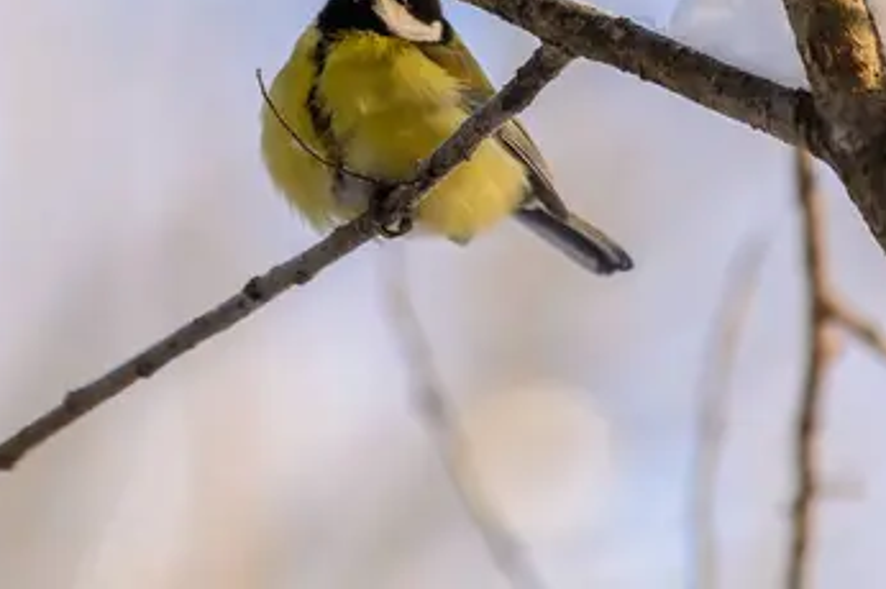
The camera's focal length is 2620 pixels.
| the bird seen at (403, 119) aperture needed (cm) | 6.2 |
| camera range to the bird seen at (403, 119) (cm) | 68.0 |
